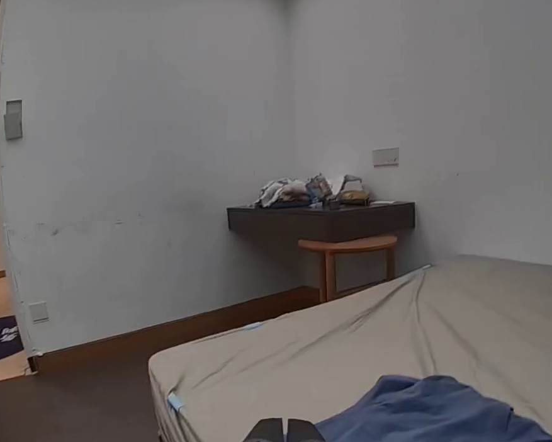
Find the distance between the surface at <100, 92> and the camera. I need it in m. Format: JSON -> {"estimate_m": 1.771}
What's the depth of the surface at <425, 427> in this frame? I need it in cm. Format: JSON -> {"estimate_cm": 43.4}
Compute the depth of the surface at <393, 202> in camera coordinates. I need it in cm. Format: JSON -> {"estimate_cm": 190.8}
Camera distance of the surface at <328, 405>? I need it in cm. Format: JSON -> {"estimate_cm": 54.4}
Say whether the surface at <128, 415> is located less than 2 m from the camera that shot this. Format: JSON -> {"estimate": true}
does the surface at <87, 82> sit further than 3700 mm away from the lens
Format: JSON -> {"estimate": false}
